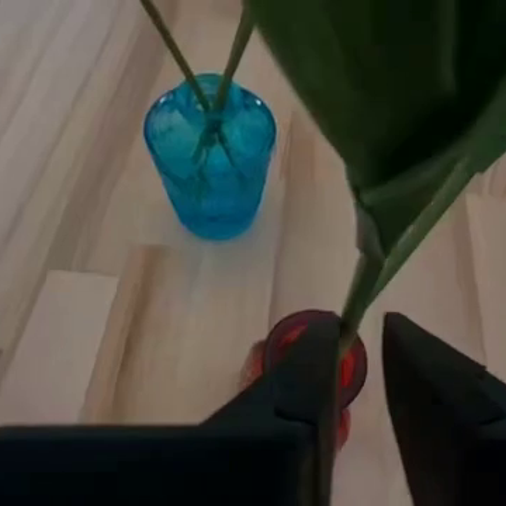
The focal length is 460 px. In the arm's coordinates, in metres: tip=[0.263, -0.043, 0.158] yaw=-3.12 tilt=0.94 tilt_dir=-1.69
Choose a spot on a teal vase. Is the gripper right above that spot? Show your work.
Teal vase: pixel (210, 155)
Where the gripper would land: (288, 456)
Gap right in the picture ≈ -0.056 m
Gap up in the picture ≈ 0.134 m
Picture right, in the arm's axes = (cos(yaw), sin(yaw)) = (cos(-3.12), sin(-3.12)) = (-1.000, -0.022)
Picture up, in the arm's axes = (-sin(yaw), cos(yaw)) = (0.022, -1.000)
Move = gap right * picture right + gap up * picture up = -0.056 * (-1.000, -0.022) + 0.134 * (0.022, -1.000) = (0.059, -0.133) m
New position = tip + move = (0.263, -0.043) + (0.059, -0.133) = (0.322, -0.176) m
Length of the move = sqrt(0.059^2 + (-0.133)^2) = 0.145 m
Lined up (within 0.02 m)? 0.145 >= 0.02, so no
